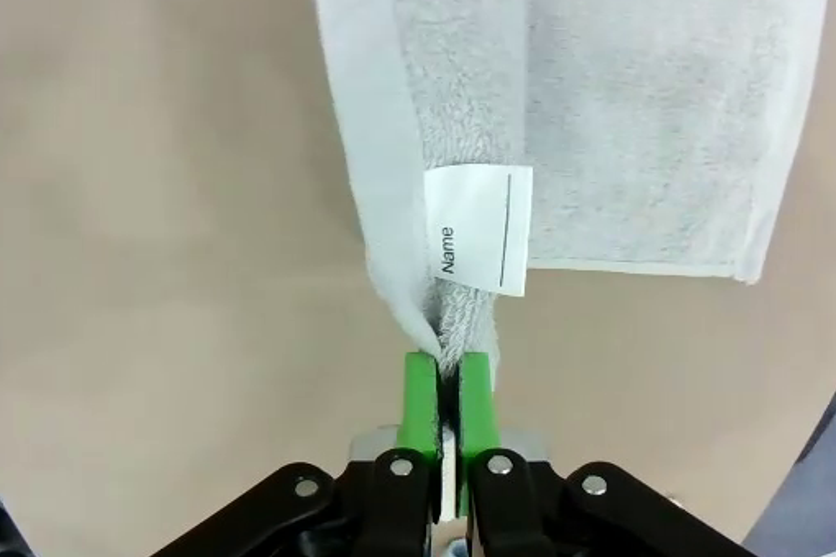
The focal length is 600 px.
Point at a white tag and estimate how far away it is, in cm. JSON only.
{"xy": [481, 230], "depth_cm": 15.3}
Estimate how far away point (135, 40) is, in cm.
21.2
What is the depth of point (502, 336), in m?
0.286
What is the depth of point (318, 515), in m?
0.099
